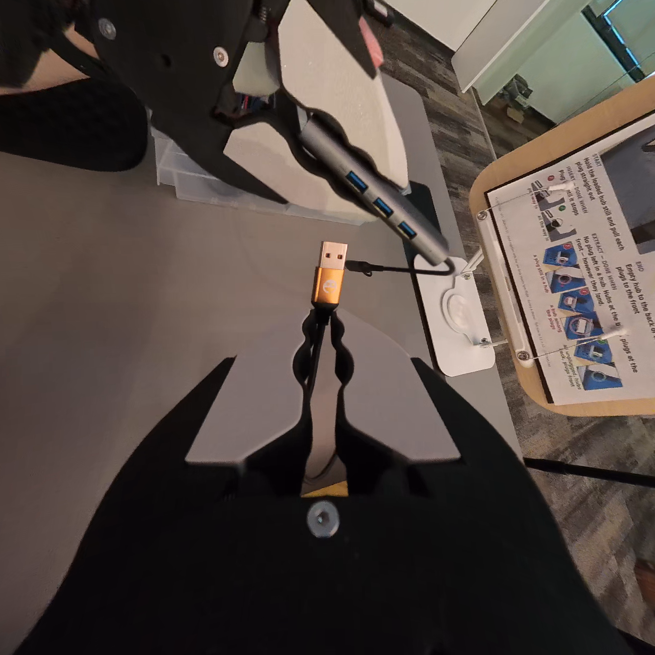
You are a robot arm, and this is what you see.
In camera coordinates, pixel (x=250, y=119) has a depth of 13.1 centimetres.
Pixel (x=259, y=282) is at a depth of 34.3 centimetres.
The distance from the camera to pixel (x=566, y=227) is 32.5 centimetres.
Relative to the camera, pixel (x=418, y=257) sits at a depth of 49.7 centimetres.
Pixel (x=602, y=372) is at a depth of 30.1 centimetres.
